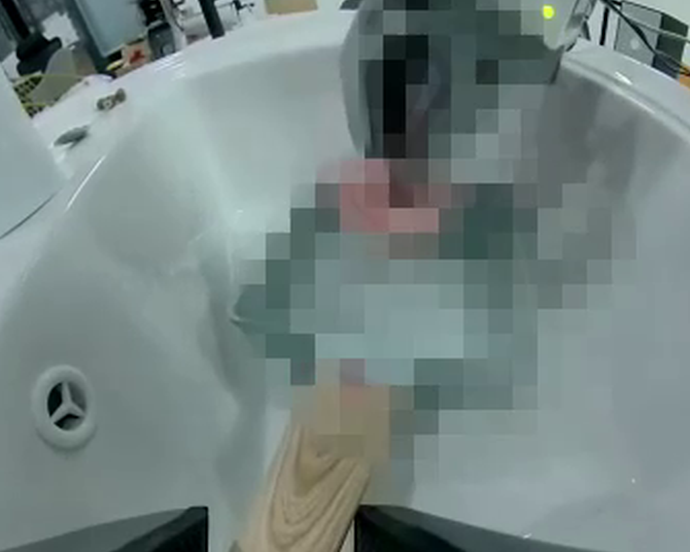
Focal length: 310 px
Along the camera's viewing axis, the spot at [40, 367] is 6.4 centimetres out.
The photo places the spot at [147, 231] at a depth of 15.0 centimetres.
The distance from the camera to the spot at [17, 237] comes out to 8.3 centimetres.
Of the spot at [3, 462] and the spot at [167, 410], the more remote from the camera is the spot at [167, 410].
